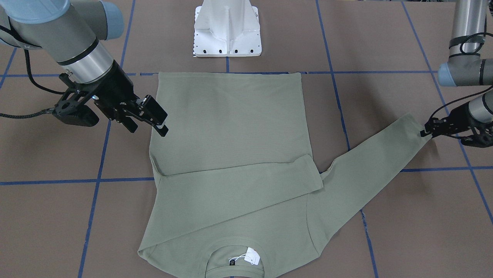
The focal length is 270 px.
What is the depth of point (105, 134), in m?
0.88
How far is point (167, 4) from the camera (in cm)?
113.3
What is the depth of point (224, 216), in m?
0.78
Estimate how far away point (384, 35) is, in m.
1.12
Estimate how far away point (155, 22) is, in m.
1.09
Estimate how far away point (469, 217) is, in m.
0.81
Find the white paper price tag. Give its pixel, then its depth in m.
(252, 256), 0.738 m
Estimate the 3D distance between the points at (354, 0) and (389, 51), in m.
0.30
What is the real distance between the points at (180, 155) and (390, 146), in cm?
70.1
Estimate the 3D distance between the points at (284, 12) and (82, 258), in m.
1.14
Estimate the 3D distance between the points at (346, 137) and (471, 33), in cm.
44.6
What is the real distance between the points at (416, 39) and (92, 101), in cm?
130.1
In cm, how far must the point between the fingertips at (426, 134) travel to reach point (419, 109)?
10.6
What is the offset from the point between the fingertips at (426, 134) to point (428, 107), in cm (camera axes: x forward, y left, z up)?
5.5, -4.5, 10.2
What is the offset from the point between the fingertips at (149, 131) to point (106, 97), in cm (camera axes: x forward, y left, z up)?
-12.9, 2.9, 5.5
